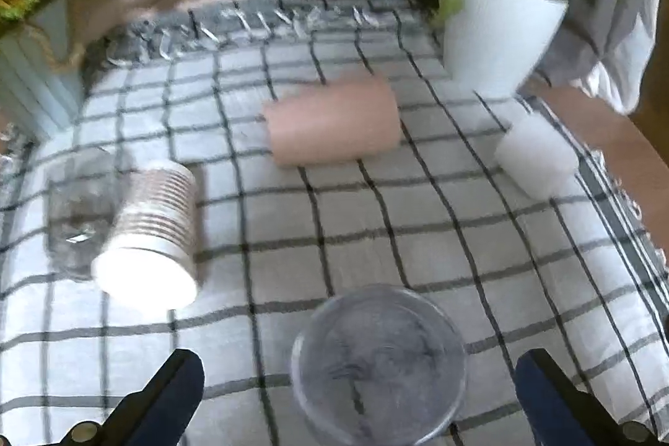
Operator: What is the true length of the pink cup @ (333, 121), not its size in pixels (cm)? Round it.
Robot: 11 cm
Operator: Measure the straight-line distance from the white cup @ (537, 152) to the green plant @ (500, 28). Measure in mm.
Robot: 157 mm
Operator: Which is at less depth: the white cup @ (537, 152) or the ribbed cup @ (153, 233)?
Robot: The ribbed cup
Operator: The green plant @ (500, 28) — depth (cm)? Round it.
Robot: 35 cm
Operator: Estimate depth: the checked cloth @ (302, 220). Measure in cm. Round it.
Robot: 30 cm
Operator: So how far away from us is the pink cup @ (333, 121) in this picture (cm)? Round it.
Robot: 30 cm
